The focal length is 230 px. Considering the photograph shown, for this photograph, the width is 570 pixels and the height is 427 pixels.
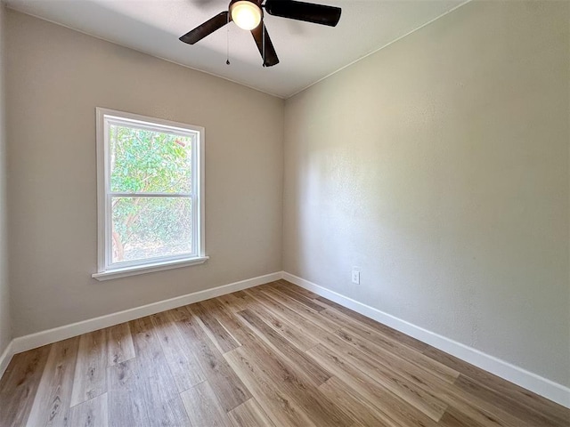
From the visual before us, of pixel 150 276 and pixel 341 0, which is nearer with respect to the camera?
pixel 341 0

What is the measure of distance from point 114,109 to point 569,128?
127 inches

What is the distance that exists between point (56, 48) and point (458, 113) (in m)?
3.13

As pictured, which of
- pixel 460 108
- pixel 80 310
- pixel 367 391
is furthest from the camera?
pixel 80 310

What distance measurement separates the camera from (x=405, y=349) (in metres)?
1.82

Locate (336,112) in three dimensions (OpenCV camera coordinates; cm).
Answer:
(56, -112, 255)

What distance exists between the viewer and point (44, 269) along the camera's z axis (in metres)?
1.84

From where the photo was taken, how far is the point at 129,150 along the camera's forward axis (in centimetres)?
220

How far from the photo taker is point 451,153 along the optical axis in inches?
67.7

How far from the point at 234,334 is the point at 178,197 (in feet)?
4.95

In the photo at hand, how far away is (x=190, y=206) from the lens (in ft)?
8.52

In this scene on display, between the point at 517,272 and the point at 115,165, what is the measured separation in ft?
10.6

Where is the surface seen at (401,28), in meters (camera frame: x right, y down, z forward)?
(0.95, -1.51, 1.89)

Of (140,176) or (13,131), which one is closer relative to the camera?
(13,131)

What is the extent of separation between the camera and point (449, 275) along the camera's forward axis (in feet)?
5.77

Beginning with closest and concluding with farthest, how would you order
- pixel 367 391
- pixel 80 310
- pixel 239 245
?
pixel 367 391
pixel 80 310
pixel 239 245

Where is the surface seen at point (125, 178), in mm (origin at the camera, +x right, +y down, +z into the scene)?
(-1511, -332, 2182)

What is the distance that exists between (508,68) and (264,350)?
2.56 metres

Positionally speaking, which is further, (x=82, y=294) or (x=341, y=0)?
(x=82, y=294)

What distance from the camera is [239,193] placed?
9.48 feet

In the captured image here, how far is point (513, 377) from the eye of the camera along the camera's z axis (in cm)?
149

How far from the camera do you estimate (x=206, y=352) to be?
176 cm

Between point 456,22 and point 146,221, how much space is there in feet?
10.1
